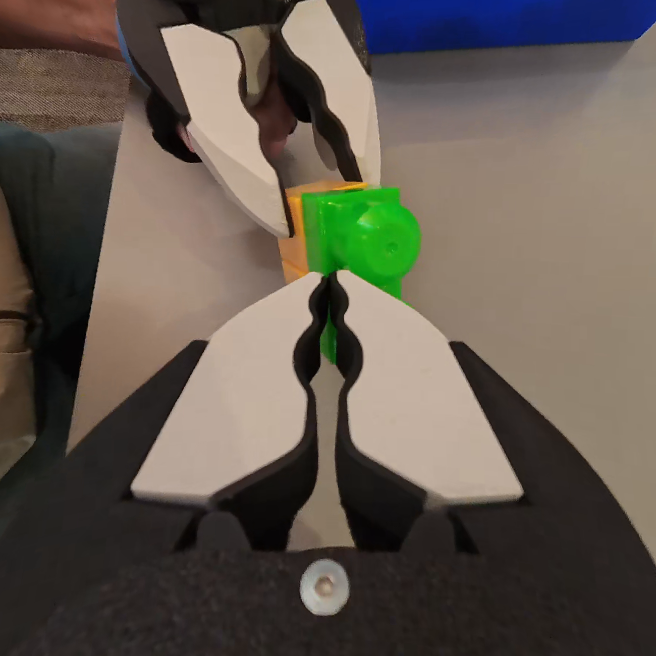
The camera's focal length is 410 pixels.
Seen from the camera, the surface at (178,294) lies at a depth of 0.262 m.
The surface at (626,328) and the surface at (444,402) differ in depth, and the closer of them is the surface at (444,402).
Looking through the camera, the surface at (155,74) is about 0.150 m away.
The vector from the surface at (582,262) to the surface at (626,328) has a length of 0.054 m.
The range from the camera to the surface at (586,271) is 0.287 m.
